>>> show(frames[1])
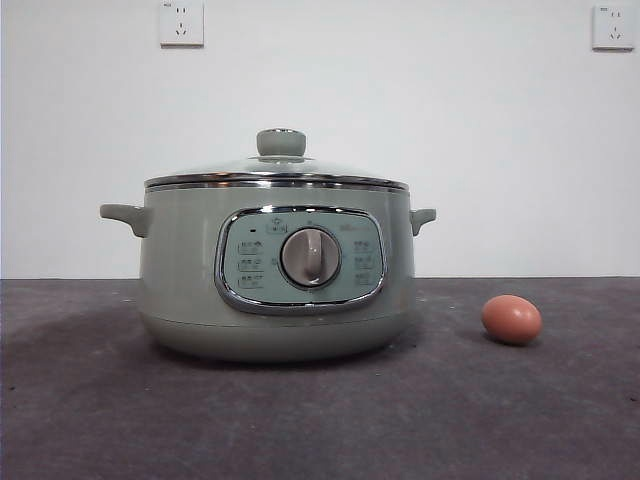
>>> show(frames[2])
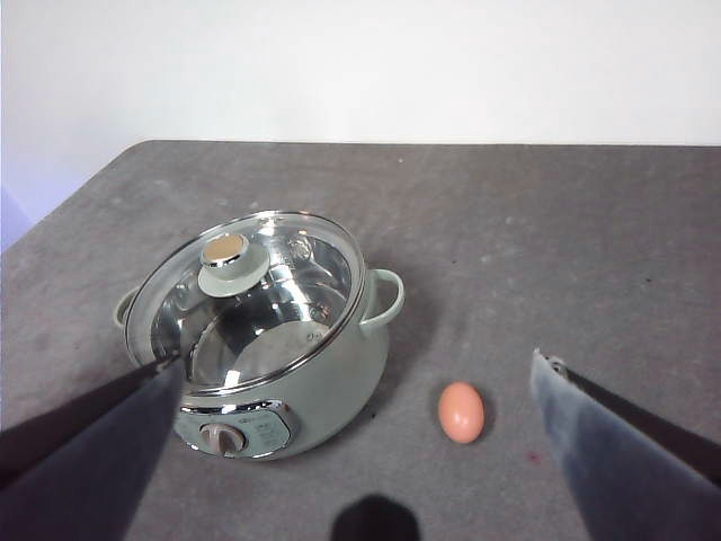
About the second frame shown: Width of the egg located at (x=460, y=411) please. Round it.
roughly 4 centimetres

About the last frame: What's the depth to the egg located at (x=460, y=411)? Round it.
It's 47 centimetres away.

